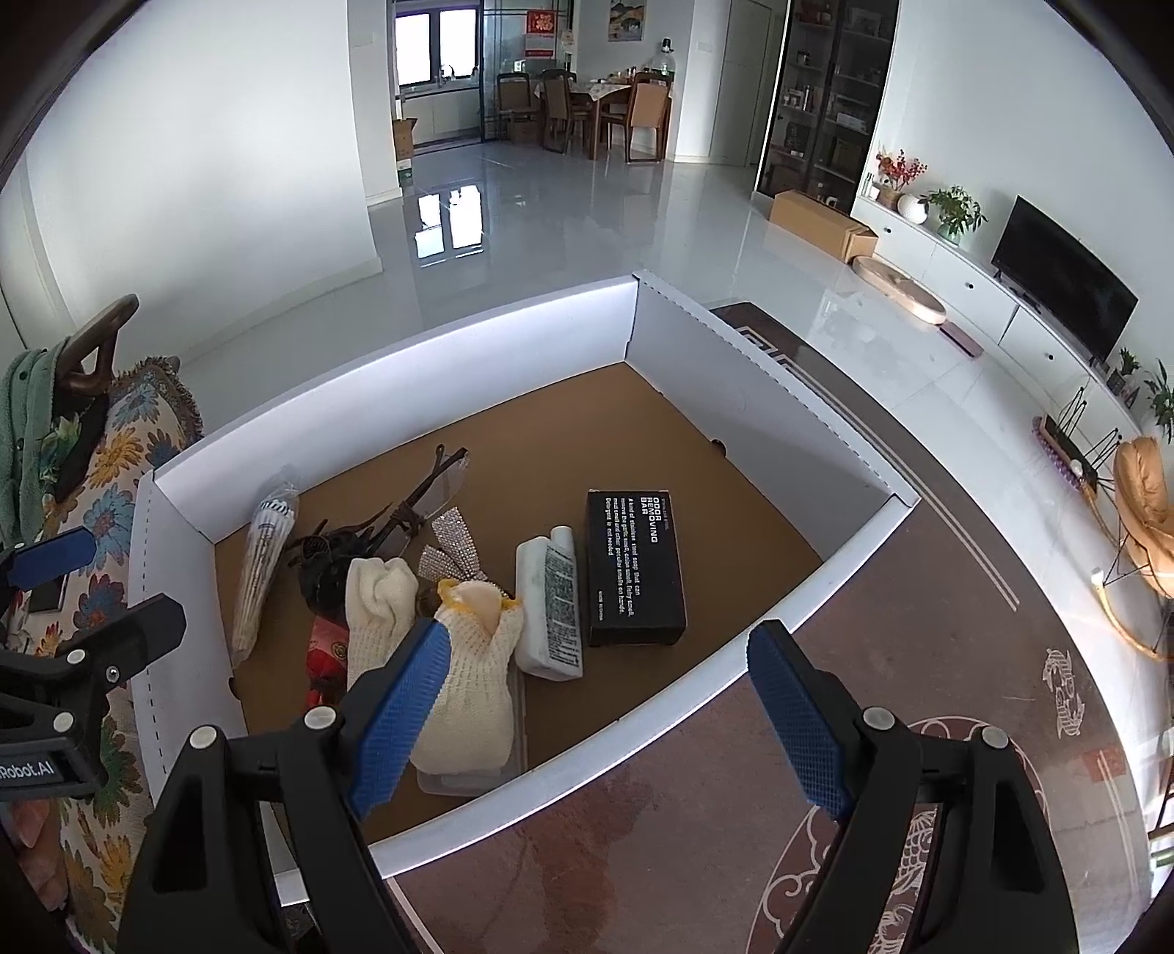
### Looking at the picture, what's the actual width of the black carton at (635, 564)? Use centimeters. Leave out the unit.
5.8

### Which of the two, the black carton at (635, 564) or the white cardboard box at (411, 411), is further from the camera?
white cardboard box

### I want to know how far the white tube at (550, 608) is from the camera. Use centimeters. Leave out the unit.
25.1

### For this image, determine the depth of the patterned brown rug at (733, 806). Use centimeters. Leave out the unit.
21.5

